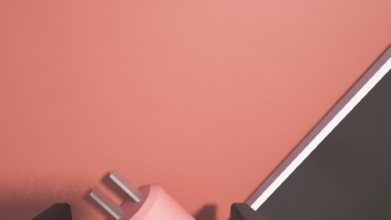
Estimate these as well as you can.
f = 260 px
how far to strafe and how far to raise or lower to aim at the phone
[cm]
It needs 8.4 centimeters to the right and 1.2 centimeters up.

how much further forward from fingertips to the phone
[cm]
The phone is 0.7 centimeters ahead.

